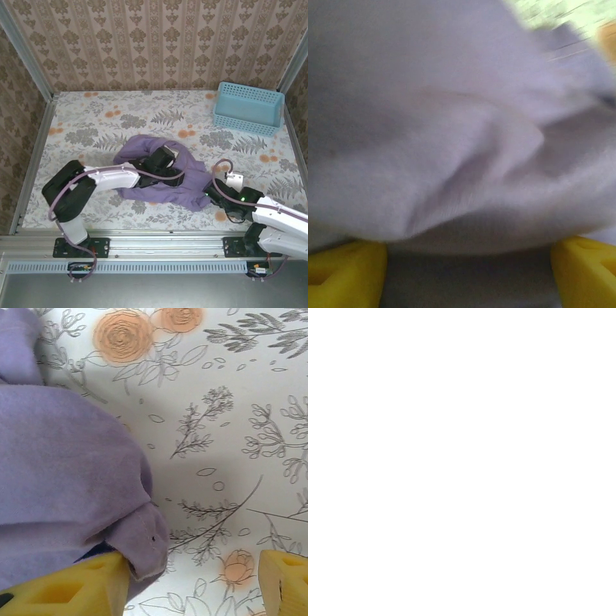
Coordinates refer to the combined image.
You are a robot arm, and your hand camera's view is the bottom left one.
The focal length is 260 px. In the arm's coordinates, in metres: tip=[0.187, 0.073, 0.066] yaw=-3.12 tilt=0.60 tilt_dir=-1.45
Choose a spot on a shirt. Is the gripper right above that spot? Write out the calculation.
Shirt: pixel (50, 478)
Spot straight below the gripper: (198, 542)
Offset right in the picture ≈ -0.052 m
Offset up in the picture ≈ 0.032 m
Picture right, in the arm's axes = (cos(yaw), sin(yaw)) = (cos(-3.12), sin(-3.12)) = (-1.000, -0.022)
Picture up, in the arm's axes = (-sin(yaw), cos(yaw)) = (0.022, -1.000)
Move = offset right × picture right + offset up × picture up = -0.052 × (-1.000, -0.022) + 0.032 × (0.022, -1.000) = (0.053, -0.031) m
Goal = tip + move = (0.187, 0.073) + (0.053, -0.031) = (0.240, 0.042) m
Length of the move = √(0.053² + (-0.031)²) = 0.061 m
Lined up (within 0.02 m)? 0.061 ≥ 0.02, so no
